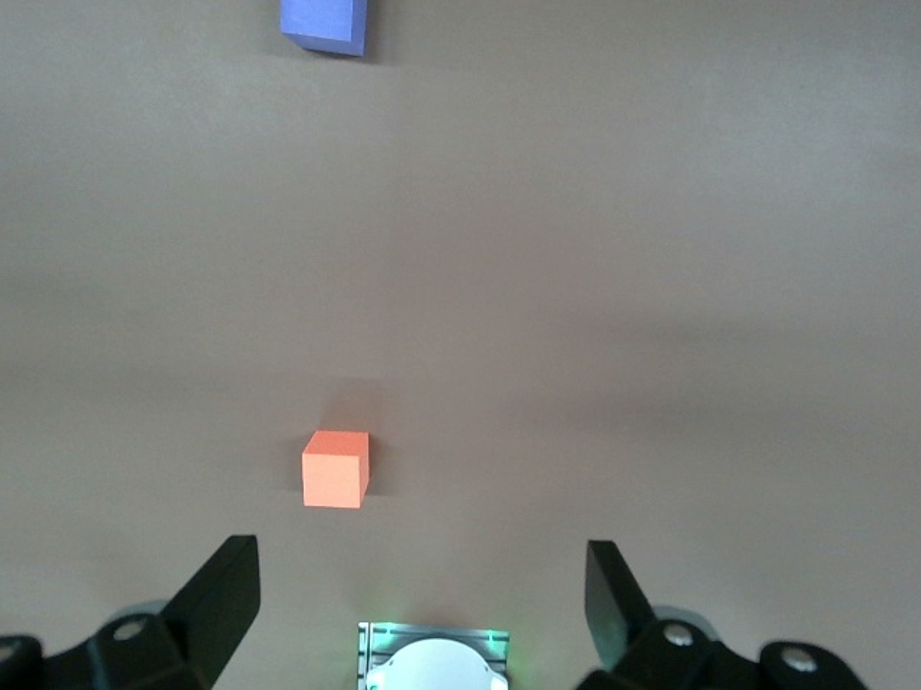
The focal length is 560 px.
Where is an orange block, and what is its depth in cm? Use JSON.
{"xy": [334, 459], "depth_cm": 58.5}
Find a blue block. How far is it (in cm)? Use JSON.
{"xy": [318, 25], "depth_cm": 46.1}
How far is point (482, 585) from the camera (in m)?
0.701
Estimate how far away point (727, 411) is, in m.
0.629
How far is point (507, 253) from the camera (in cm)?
57.7
